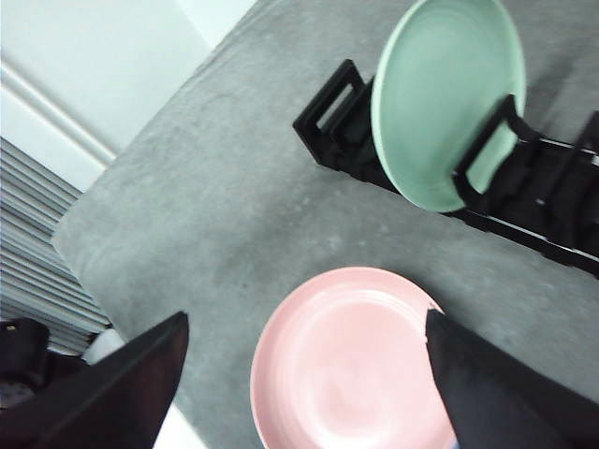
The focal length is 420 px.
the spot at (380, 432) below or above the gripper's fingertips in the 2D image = below
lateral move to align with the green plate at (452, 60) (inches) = right: 5.4
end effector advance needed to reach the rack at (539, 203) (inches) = 8.6
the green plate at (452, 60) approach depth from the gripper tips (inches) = 12.6
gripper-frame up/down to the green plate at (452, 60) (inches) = up: 2.8
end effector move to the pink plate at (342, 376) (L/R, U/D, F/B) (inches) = right: 1.3, down: 8.2, forward: 8.6
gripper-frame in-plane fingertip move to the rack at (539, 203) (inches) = right: 7.3, down: 1.4
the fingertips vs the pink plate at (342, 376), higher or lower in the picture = higher
